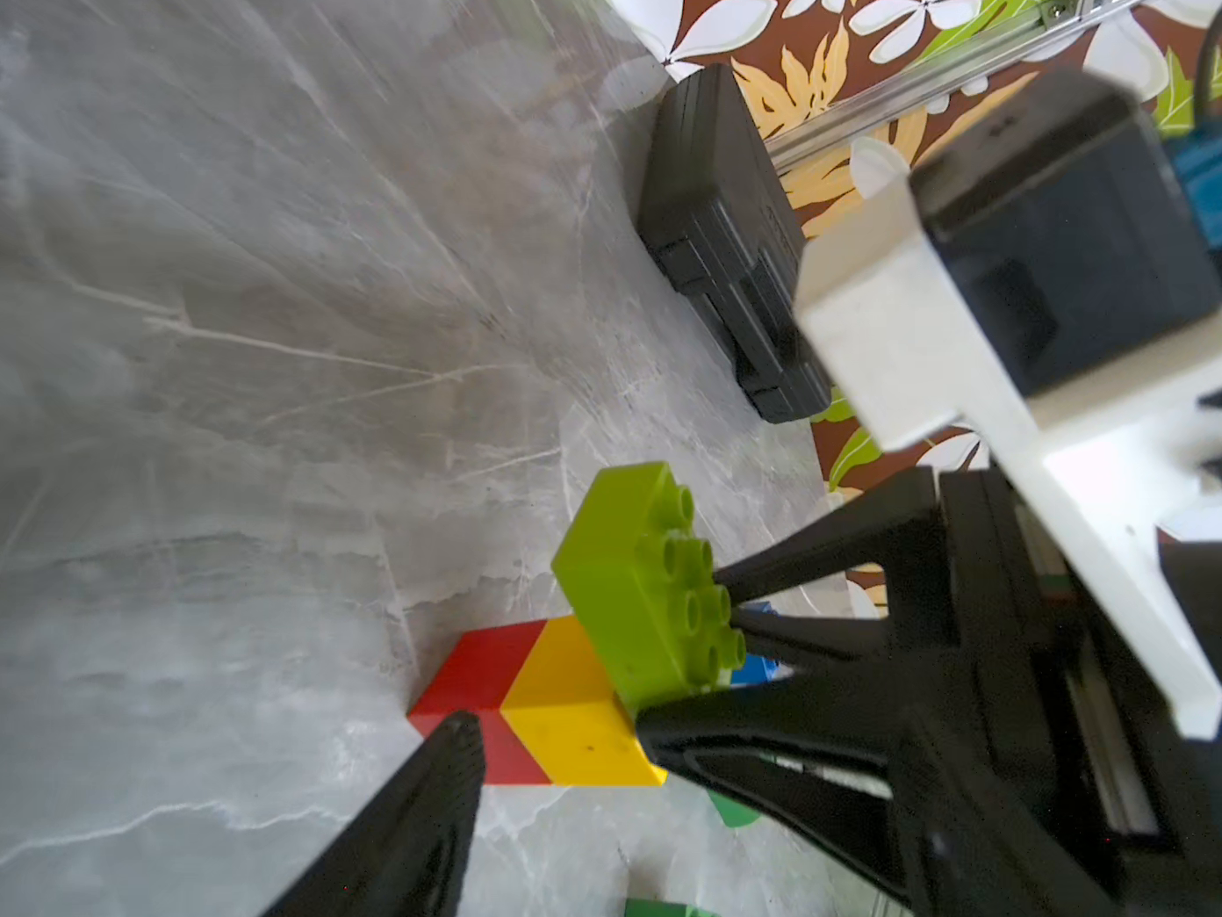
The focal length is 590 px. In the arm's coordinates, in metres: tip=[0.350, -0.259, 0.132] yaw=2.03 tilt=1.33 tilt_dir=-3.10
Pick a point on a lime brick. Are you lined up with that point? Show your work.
Lime brick: at (632, 585)
Spot straight below the gripper: (267, 787)
Error right in the image: about 0.005 m
Error up in the image: about 0.030 m
Image right, in the arm's axes = (cos(yaw), sin(yaw)) = (cos(2.03), sin(2.03)) = (-0.443, 0.896)
Image up, in the arm's axes = (-sin(yaw), cos(yaw)) = (-0.896, -0.443)
Move = error right * image right + error up * image up = 0.005 * (-0.443, 0.896) + 0.030 * (-0.896, -0.443) = (-0.029, -0.009) m
New position = tip + move = (0.350, -0.259) + (-0.029, -0.009) = (0.321, -0.268) m
Distance to move = sqrt((-0.029)^2 + (-0.009)^2) = 0.030 m
Lined up (within 0.02 m)? 0.030 >= 0.02, so no
